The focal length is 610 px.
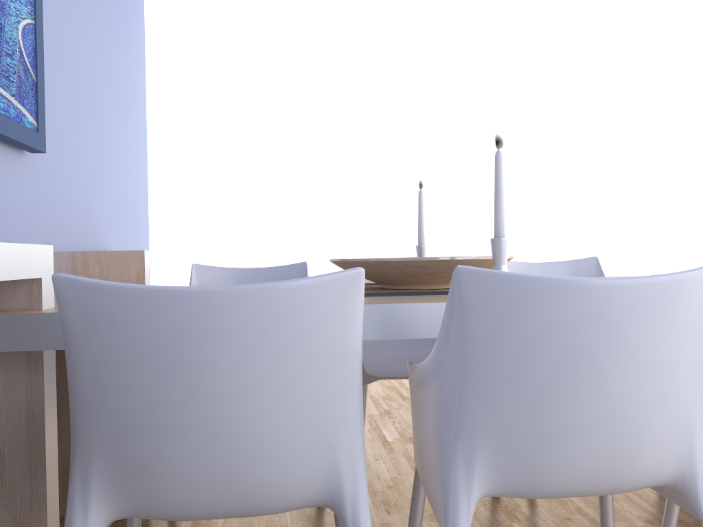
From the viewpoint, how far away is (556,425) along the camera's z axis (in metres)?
0.91

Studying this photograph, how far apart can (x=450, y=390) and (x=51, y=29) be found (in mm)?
2281

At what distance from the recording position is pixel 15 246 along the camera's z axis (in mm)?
1023

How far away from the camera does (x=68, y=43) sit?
261 cm

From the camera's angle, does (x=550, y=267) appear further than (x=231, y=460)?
Yes

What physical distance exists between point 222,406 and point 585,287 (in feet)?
1.77

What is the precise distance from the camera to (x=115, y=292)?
2.67 ft

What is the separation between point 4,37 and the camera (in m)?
1.86

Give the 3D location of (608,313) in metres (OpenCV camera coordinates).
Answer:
(0.37, 0.07, 0.88)

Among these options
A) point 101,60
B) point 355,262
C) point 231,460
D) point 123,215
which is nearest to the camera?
point 231,460

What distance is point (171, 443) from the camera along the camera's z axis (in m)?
0.85

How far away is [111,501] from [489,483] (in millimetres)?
573

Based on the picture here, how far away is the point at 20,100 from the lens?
1.96m

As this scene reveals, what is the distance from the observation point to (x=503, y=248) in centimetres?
128

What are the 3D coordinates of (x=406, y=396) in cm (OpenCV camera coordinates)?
(32, 76, 349)

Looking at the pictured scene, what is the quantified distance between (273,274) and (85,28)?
5.05 ft

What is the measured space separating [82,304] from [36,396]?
41 centimetres

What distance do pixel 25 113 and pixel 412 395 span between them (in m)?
1.61

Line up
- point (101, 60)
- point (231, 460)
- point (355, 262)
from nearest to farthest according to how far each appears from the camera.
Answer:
point (231, 460)
point (355, 262)
point (101, 60)

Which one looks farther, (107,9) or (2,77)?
(107,9)

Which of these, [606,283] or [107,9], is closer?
[606,283]

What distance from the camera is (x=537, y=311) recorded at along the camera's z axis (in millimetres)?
880

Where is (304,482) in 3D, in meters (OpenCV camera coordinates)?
(-0.07, 0.33, 0.91)
